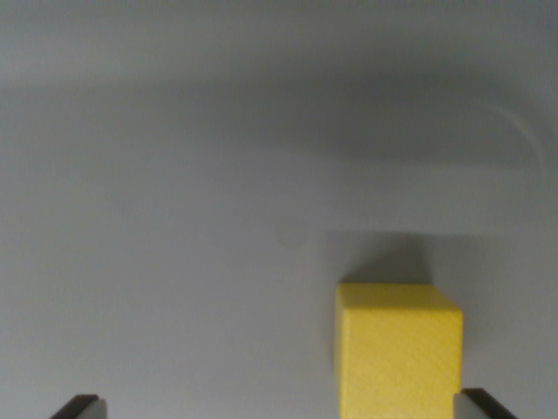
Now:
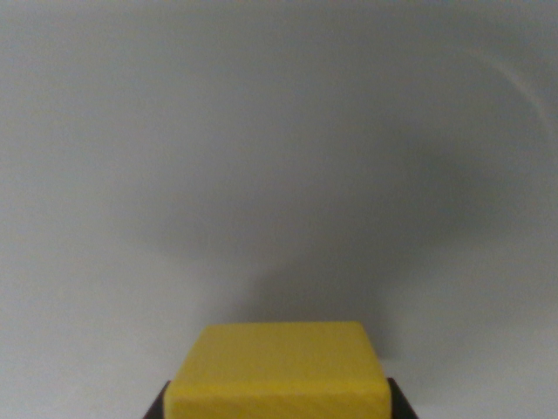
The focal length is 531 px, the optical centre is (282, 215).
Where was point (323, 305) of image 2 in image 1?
[387, 276]
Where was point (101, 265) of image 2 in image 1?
[240, 252]
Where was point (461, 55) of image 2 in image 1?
[476, 111]
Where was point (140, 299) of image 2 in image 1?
[265, 274]
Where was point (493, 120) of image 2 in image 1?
[497, 153]
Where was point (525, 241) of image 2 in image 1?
[520, 231]
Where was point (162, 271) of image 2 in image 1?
[280, 255]
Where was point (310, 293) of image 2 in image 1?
[378, 268]
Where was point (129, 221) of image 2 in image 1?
[258, 222]
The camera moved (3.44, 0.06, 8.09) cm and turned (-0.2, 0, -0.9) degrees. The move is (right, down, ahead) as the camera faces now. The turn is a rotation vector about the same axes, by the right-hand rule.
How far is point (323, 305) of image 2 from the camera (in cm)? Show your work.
In image 1: (387, 276)
Lens distortion: small
With the camera's turn undone = (387, 276) rotated by (0.2, 0, 0.9) degrees = (386, 276)
Shift in x = 386 − 323 = 63 px
Pixels from centre = 386 − 282 = 104 px
Depth = (focal length × move right − pixels from centre × move ahead) ÷ shift = (531 × 3.44 − 104 × 8.09) ÷ 63 = (1826.64 − 841.36) ÷ 63 = 985.28 ÷ 63 = 15.6 cm
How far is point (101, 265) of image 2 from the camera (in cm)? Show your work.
In image 1: (240, 252)
Lens distortion: small
With the camera's turn undone = (240, 252) rotated by (0.2, 0, 0.9) degrees = (239, 249)
Shift in x = 239 − 101 = 138 px
Pixels from centre = 239 − 282 = -43 px
Depth = (focal length × move right − pixels from centre × move ahead) ÷ shift = (531 × 3.44 − (-43) × 8.09) ÷ 138 = (1826.64 − (-347.87)) ÷ 138 = 2174.51 ÷ 138 = 15.8 cm
